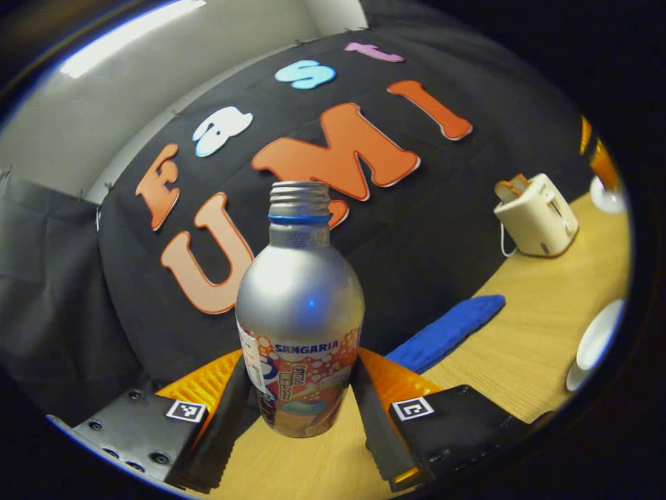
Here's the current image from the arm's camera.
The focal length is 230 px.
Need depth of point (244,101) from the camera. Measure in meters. About 0.580 meters from the camera.
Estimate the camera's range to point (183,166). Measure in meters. 0.549 meters.
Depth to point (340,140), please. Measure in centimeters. About 50.6 centimeters from the camera.
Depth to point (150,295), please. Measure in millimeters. Somewhere near 483 millimeters.
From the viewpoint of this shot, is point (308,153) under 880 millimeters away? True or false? true
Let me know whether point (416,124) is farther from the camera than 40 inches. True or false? false
